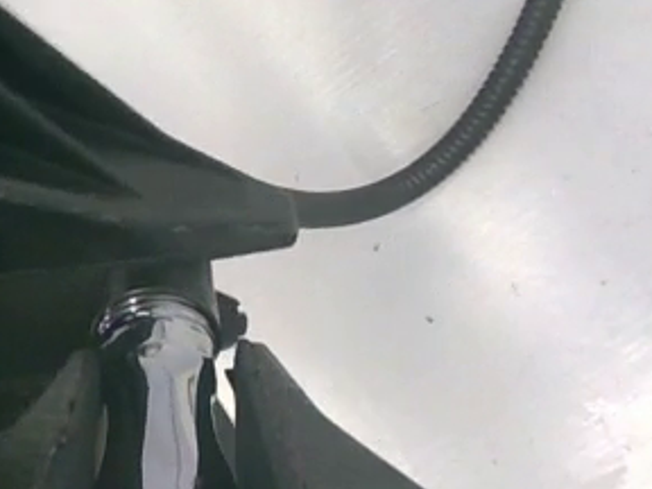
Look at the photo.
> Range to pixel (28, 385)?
0.142 m
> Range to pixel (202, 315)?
0.139 m
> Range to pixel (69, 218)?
0.127 m
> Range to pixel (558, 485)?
0.364 m
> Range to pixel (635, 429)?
0.358 m
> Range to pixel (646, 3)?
0.363 m
